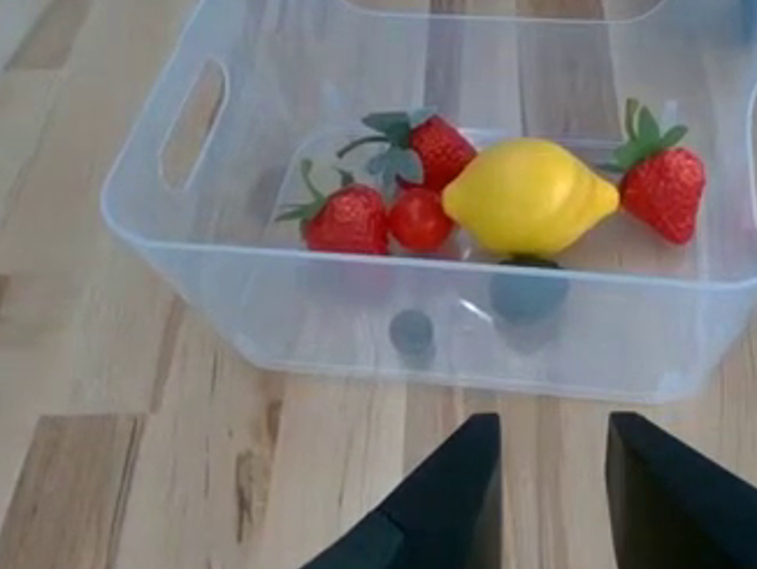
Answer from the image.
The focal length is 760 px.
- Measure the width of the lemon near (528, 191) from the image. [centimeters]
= 4.7
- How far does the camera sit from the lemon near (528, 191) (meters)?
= 0.267
